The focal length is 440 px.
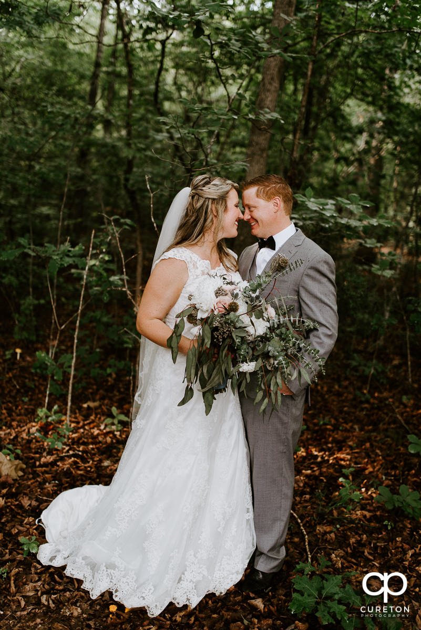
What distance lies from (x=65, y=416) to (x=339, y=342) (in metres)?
4.25

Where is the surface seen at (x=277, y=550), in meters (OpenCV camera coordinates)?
(0.42, 1.49, 2.80)

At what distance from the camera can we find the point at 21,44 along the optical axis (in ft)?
24.9

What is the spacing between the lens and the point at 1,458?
3.77 meters

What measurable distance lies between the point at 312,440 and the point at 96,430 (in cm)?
235

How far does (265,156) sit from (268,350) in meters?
2.89

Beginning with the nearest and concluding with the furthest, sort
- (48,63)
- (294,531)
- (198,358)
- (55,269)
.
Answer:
(198,358) → (294,531) → (55,269) → (48,63)

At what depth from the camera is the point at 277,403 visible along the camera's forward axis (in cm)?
265

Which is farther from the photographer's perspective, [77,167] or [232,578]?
[77,167]

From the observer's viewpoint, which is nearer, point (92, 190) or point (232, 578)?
point (232, 578)

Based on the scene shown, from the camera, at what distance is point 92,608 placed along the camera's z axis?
2.59m

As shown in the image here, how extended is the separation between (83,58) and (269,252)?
9778 millimetres

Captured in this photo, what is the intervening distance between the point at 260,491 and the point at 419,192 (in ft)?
22.2

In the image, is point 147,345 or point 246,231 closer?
point 147,345

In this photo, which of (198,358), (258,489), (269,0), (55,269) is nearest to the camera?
(198,358)

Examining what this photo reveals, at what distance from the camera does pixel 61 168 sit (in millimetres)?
8359

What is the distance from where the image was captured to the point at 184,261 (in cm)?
261

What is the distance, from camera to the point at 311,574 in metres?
2.98

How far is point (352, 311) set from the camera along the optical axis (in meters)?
5.93

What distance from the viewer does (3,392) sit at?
536cm

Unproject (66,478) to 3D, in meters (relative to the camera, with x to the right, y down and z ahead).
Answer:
(-1.25, 1.42, 3.87)

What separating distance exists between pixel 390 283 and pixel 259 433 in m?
5.91

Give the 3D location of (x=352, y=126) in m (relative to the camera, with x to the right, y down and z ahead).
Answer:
(2.52, -3.35, 7.87)
